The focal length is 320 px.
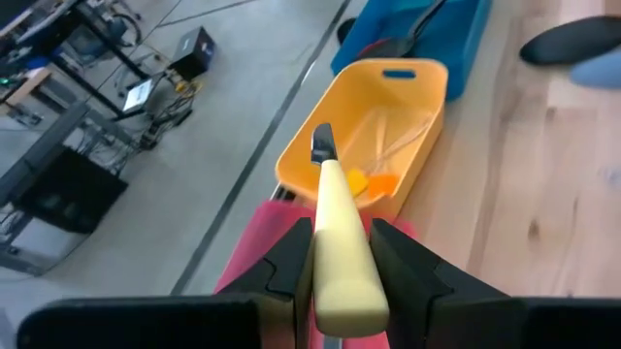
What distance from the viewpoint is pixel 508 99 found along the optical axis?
1.238 feet

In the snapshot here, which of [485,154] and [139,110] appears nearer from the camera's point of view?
[485,154]

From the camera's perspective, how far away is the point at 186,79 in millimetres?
3082

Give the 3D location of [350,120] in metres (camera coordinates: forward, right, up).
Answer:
(0.448, 0.053, 0.081)

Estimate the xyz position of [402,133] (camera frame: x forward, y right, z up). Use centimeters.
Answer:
(41.6, 11.8, 5.8)

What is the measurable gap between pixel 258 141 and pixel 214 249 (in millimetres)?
748

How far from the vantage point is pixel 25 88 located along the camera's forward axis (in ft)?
6.679

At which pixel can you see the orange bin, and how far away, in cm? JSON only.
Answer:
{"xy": [426, 107], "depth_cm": 40.9}

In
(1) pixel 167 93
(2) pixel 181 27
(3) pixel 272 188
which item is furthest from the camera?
(2) pixel 181 27

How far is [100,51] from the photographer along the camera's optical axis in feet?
9.964

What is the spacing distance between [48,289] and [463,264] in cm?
285.3

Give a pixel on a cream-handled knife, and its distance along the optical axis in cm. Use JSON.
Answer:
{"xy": [334, 223], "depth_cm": 10.5}

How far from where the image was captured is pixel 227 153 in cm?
214.4

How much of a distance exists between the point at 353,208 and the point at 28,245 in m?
3.562

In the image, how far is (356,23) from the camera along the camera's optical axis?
51.1cm

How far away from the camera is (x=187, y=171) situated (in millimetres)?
2239

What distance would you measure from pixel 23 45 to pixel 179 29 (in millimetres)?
1933

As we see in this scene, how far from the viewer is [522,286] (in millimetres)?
268

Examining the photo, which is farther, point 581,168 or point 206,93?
point 206,93
